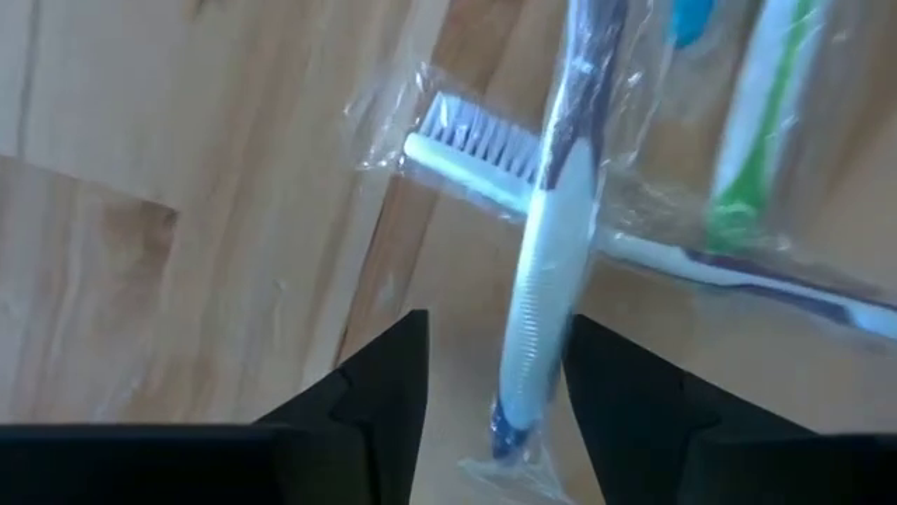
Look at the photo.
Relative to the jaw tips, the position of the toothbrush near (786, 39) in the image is higher.
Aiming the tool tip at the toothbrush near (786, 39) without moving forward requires 6.6 centimeters right and 6.7 centimeters up.
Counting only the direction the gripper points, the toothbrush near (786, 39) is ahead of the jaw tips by 1.6 centimeters.
